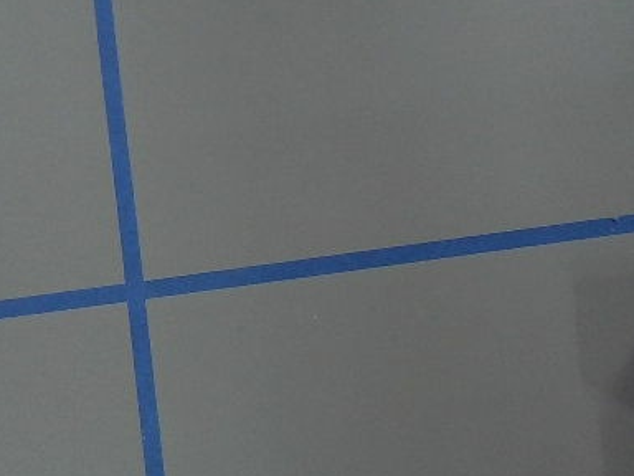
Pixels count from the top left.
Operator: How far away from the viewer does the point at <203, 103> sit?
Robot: 42.8 centimetres
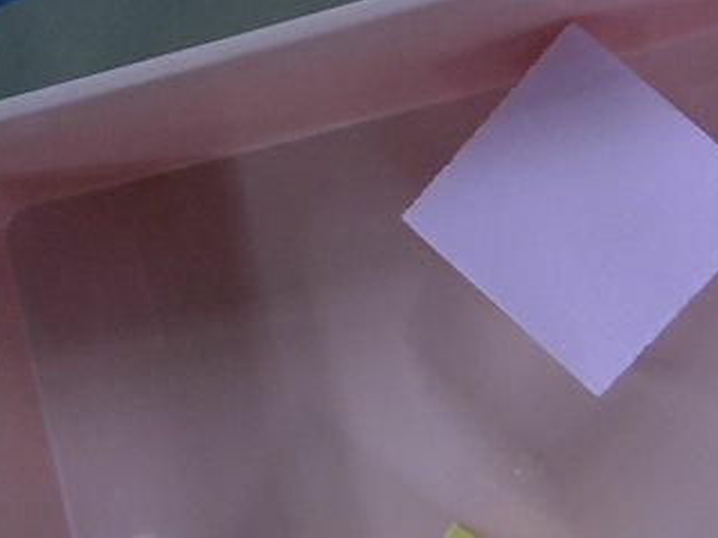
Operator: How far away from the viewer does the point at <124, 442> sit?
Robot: 33.9 centimetres
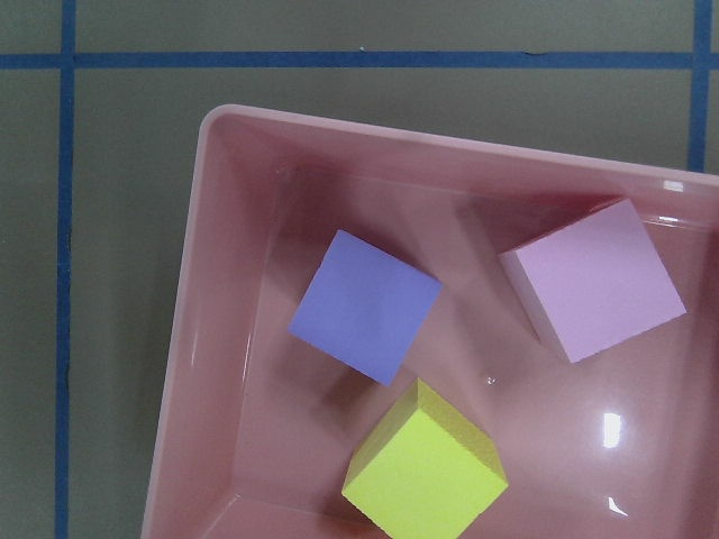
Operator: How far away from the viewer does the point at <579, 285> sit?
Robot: 26.1 centimetres
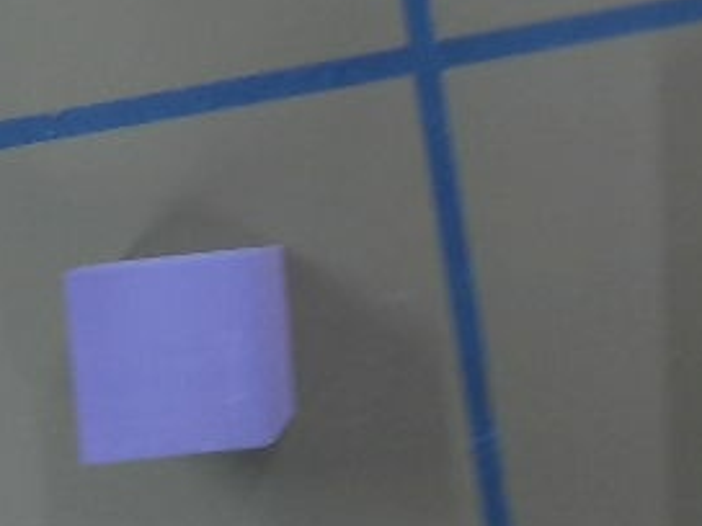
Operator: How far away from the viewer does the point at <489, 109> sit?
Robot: 42.9 centimetres
